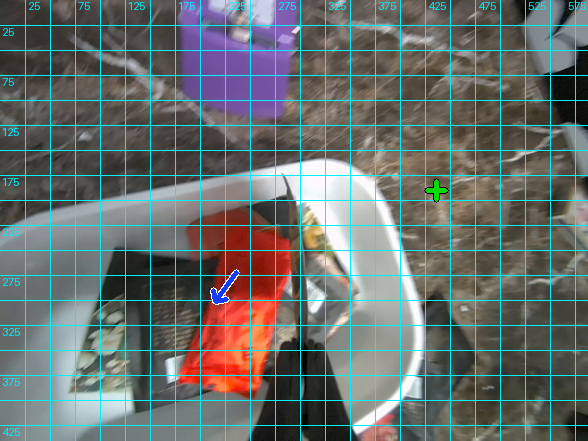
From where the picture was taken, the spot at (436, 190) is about 0.29 metres away.
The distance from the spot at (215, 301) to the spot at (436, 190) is 0.27 metres.
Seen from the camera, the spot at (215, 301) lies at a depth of 0.18 metres.
